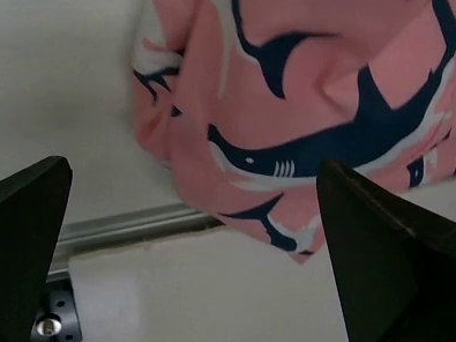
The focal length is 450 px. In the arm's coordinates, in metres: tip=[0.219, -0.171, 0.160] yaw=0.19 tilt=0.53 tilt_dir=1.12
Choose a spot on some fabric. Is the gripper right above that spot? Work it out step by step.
Fabric: pixel (324, 20)
Where the gripper would land: (121, 40)
Error right in the picture ≈ 0.062 m
Error up in the picture ≈ 0.038 m
Picture right, in the arm's axes = (cos(yaw), sin(yaw)) = (cos(0.19), sin(0.19)) = (0.982, 0.189)
Picture up, in the arm's axes = (-sin(yaw), cos(yaw)) = (-0.189, 0.982)
Move = error right · picture right + error up · picture up = 0.062 · (0.982, 0.189) + 0.038 · (-0.189, 0.982) = (0.054, 0.049) m
New position = tip + move = (0.219, -0.171) + (0.054, 0.049) = (0.273, -0.122) m
Length of the move = √(0.054² + 0.049²) = 0.073 m
Lined up (within 0.02 m)? 0.073 ≥ 0.02, so no
